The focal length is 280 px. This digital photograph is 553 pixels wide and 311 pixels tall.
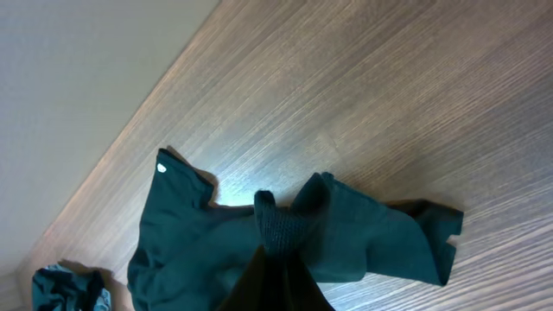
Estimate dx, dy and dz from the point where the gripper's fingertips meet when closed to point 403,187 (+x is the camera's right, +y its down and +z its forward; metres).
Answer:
(0.157, 0.004, 0.244)

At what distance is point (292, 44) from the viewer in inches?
16.00

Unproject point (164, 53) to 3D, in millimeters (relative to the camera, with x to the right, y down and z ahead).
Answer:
(-193, -180, 493)

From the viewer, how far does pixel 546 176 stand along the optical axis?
27.5 cm

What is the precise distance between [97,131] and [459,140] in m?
0.620

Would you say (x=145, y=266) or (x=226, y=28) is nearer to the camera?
(x=226, y=28)

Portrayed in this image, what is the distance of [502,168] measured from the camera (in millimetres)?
292

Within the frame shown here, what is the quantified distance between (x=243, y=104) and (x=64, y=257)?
0.685 metres

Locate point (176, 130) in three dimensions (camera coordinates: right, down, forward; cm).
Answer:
(-18.1, -4.5, 52.3)

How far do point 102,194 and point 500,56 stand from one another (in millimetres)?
755

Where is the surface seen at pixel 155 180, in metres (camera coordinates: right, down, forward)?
(-0.230, 0.051, 0.542)

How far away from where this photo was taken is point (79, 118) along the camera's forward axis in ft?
1.669

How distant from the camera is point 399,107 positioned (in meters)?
0.339

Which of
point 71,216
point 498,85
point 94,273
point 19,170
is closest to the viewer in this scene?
point 498,85

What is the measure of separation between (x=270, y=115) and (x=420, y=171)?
21.7 centimetres

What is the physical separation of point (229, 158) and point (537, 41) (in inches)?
15.86

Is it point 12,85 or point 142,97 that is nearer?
point 12,85

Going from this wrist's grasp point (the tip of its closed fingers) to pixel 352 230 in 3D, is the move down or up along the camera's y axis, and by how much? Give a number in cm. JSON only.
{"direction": "down", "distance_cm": 5.5}

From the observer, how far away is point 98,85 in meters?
0.472

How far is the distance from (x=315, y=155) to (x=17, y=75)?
1.395ft

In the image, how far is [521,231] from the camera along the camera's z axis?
0.935 feet

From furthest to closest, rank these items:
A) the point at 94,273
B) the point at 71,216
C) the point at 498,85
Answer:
the point at 71,216 → the point at 94,273 → the point at 498,85

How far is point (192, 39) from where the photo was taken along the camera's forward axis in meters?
0.500

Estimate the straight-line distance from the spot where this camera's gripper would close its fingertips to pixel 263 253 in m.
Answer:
0.014

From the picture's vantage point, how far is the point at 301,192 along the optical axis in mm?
391

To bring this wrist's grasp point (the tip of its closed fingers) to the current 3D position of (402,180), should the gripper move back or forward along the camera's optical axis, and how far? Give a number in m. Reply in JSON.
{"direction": "forward", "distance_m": 0.244}

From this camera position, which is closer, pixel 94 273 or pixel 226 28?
pixel 226 28
